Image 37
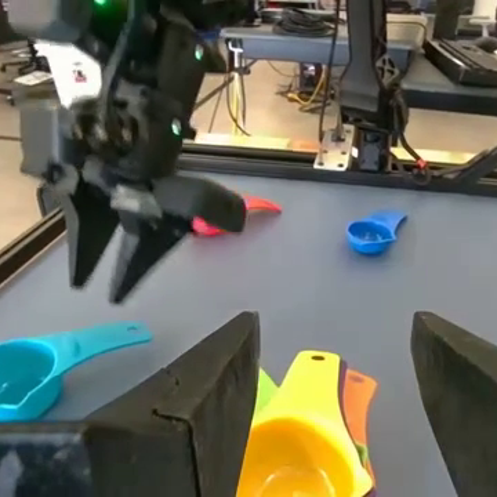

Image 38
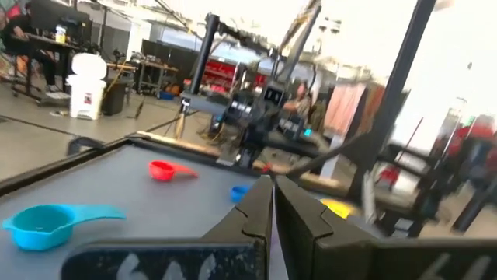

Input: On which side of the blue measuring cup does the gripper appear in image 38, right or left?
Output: right
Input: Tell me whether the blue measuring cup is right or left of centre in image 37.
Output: left
